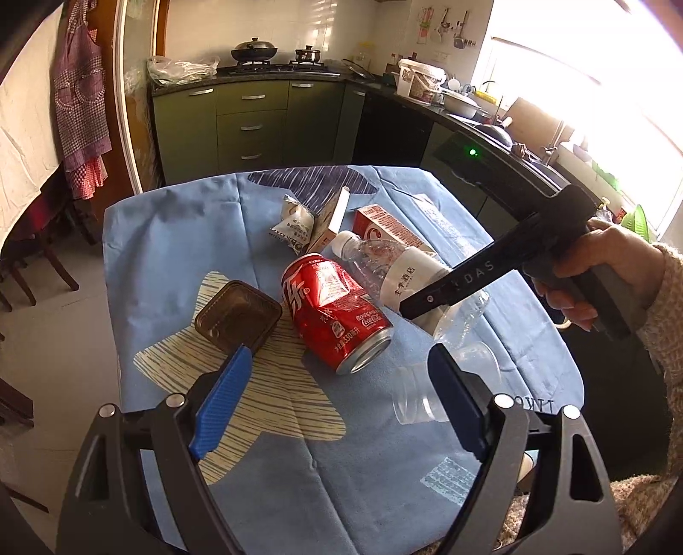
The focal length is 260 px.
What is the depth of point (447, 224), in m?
0.444
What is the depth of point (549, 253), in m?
0.131
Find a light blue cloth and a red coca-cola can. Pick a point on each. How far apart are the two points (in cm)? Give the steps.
Light blue cloth: at (387, 488), depth ≈ 17.2 cm
Red coca-cola can: at (337, 322), depth ≈ 21.3 cm
Offset in the image plane ≈ 15.2 cm
Depth offset = 21.3 - 17.2 = 4.1 cm
Total distance = √(offset in the image plane² + depth offset²) = √(15.2² + 4.1²) = 15.7 cm
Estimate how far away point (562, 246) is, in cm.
12.2
